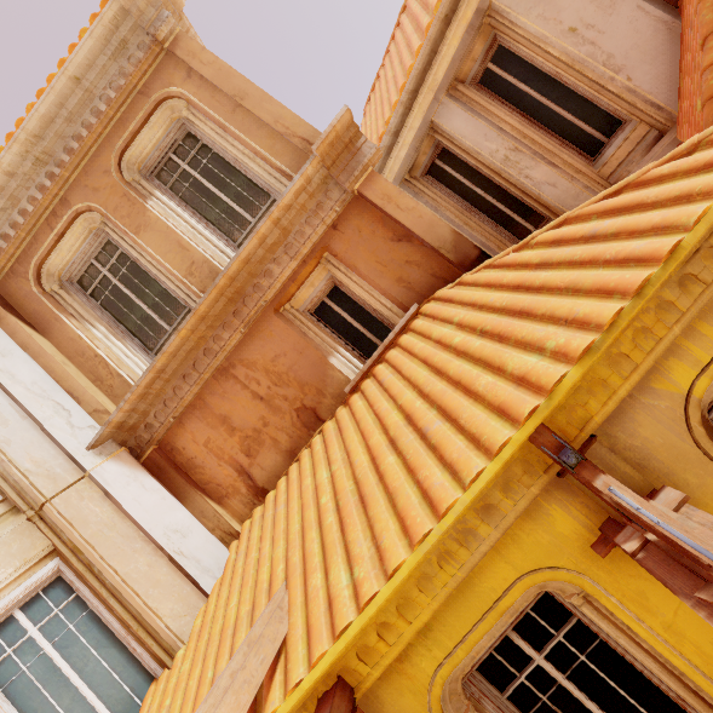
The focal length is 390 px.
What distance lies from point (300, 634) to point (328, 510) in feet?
3.54

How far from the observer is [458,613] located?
305cm

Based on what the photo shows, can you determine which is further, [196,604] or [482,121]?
[482,121]

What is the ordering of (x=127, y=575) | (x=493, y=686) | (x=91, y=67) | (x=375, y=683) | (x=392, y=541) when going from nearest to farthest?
1. (x=392, y=541)
2. (x=375, y=683)
3. (x=493, y=686)
4. (x=127, y=575)
5. (x=91, y=67)

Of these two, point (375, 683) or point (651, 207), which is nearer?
point (651, 207)

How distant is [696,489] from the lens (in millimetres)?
2852

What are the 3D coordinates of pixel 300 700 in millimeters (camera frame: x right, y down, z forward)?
(-416, 2567, 2859)

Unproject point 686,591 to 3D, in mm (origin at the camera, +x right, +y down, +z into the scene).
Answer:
(1723, 1226, 2014)

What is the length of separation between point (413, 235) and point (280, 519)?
413cm

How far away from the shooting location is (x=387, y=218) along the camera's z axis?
18.3 ft

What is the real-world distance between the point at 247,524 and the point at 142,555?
1.34 m

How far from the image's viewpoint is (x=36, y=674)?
14.0ft

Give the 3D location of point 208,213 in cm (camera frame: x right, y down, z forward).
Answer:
(-241, -233, 635)

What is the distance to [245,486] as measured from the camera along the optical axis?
5.67 metres

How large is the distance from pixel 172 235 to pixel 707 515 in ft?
21.9

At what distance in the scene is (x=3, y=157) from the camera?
576 centimetres

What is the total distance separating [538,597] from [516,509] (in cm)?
98

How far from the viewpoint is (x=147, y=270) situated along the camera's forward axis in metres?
6.32

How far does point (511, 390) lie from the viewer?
2741mm

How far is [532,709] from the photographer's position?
10.9 ft

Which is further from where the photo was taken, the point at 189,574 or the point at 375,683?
the point at 189,574

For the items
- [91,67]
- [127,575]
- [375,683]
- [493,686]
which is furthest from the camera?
[91,67]

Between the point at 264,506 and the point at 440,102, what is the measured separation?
704 centimetres
